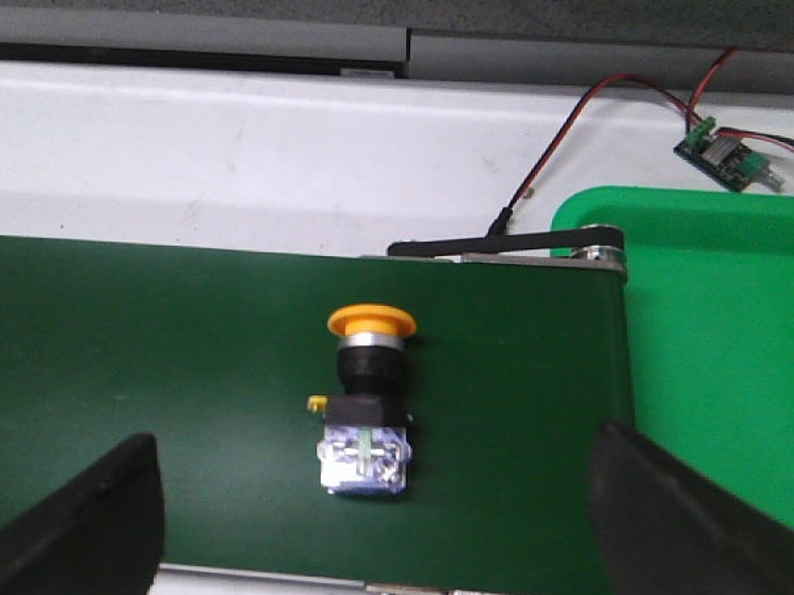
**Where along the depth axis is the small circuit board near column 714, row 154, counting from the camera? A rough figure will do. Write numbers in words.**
Forty-one centimetres.

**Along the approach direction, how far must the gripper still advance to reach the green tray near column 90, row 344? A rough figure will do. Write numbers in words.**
Seventeen centimetres.

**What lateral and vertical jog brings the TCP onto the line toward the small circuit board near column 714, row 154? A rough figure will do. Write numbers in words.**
Right: twenty-one centimetres / up: one centimetre.

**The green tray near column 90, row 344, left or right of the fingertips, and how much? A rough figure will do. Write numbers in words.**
Left: thirteen centimetres.

